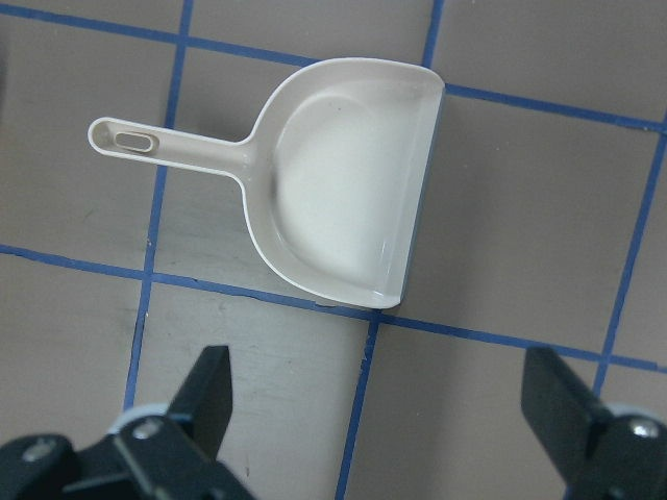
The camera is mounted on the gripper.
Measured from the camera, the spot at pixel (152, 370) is 50.5 centimetres away.
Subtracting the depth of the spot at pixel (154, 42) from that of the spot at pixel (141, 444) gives -39.6 centimetres.
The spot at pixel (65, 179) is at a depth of 49.1 centimetres.
